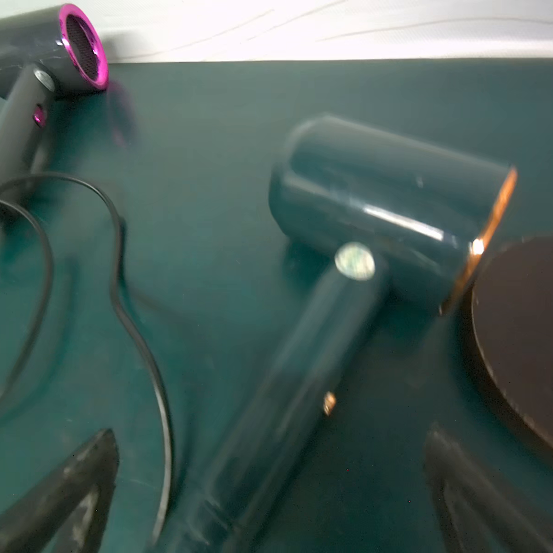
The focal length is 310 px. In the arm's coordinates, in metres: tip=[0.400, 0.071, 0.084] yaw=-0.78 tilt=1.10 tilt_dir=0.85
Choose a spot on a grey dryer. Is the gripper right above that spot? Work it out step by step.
Grey dryer: at (38, 48)
Going straight down, the gripper lands at: (284, 472)
Gap right in the image ≈ -0.248 m
Gap up in the image ≈ 0.351 m
Image right, in the arm's axes = (cos(yaw), sin(yaw)) = (cos(-0.78), sin(-0.78)) = (0.711, -0.703)
Image up, in the arm's axes = (-sin(yaw), cos(yaw)) = (0.703, 0.711)
Move = gap right * image right + gap up * image up = -0.248 * (0.711, -0.703) + 0.351 * (0.703, 0.711) = (0.070, 0.424) m
Goal = tip + move = (0.400, 0.071) + (0.070, 0.424) = (0.470, 0.495) m
Distance to move = sqrt(0.070^2 + 0.424^2) = 0.430 m
Lined up (within 0.02 m)? 0.430 >= 0.02, so no
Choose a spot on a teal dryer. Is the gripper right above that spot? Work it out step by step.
Teal dryer: at (388, 200)
Going straight down, the gripper lands at: (284, 472)
Gap right in the image ≈ 0.058 m
Gap up in the image ≈ 0.102 m
Image right, in the arm's axes = (cos(yaw), sin(yaw)) = (cos(-0.78), sin(-0.78)) = (0.711, -0.703)
Image up, in the arm's axes = (-sin(yaw), cos(yaw)) = (0.703, 0.711)
Move = gap right * image right + gap up * image up = 0.058 * (0.711, -0.703) + 0.102 * (0.703, 0.711) = (0.113, 0.032) m
Goal = tip + move = (0.400, 0.071) + (0.113, 0.032) = (0.513, 0.103) m
Distance to move = sqrt(0.113^2 + 0.032^2) = 0.117 m
Lined up (within 0.02 m)? 0.117 >= 0.02, so no
